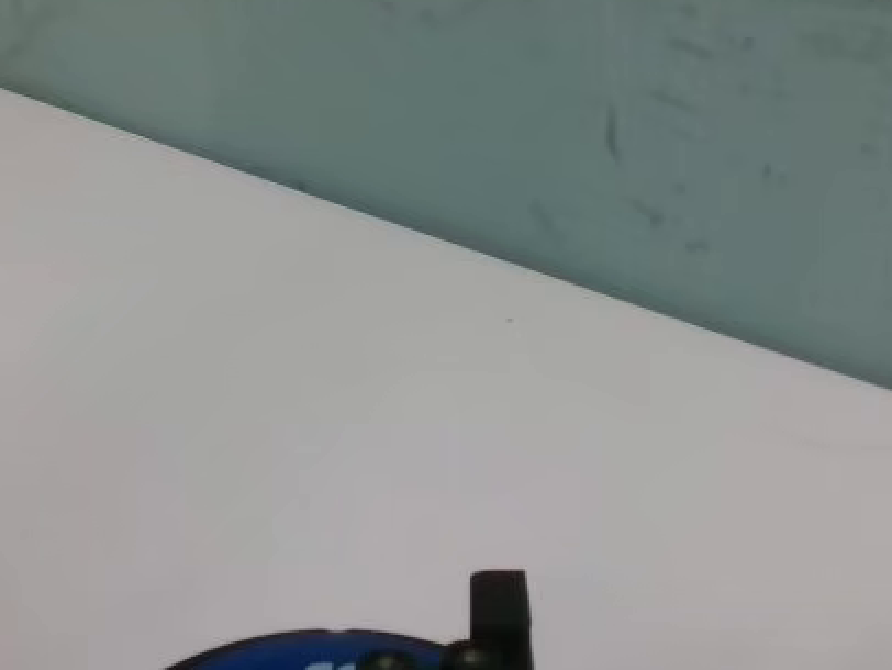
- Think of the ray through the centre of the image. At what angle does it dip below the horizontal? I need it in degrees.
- 27°
